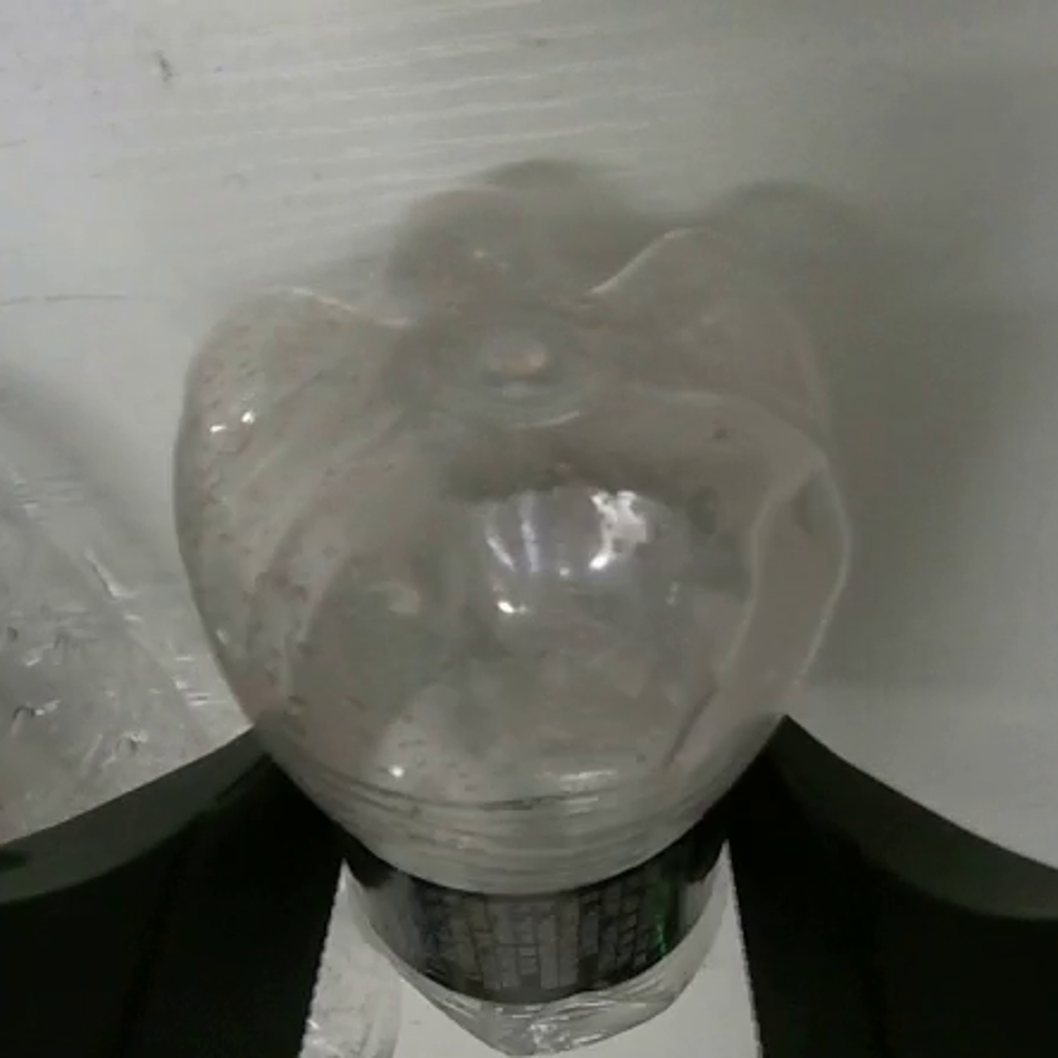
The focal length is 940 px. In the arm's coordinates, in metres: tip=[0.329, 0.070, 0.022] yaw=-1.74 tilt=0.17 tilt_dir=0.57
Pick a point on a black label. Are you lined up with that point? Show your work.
Black label: pixel (492, 947)
Where the gripper would land: (540, 690)
Error right in the picture ≈ 0.001 m
Error up in the picture ≈ 0.010 m, ignoring height (the point only appears below the landing spot because of the viewpoint)
Picture right, in the arm's axes = (cos(yaw), sin(yaw)) = (cos(-1.74), sin(-1.74)) = (-0.168, -0.986)
Picture up, in the arm's axes = (-sin(yaw), cos(yaw)) = (0.986, -0.168)
Move = error right × picture right + error up × picture up = 0.001 × (-0.168, -0.986) + 0.010 × (0.986, -0.168) = (0.010, -0.003) m
New position = tip + move = (0.329, 0.070) + (0.010, -0.003) = (0.339, 0.067) m
Distance to move = √(0.010² + (-0.003)²) = 0.010 m
Lined up (within 0.02 m)? 0.010 < 0.02, so yes
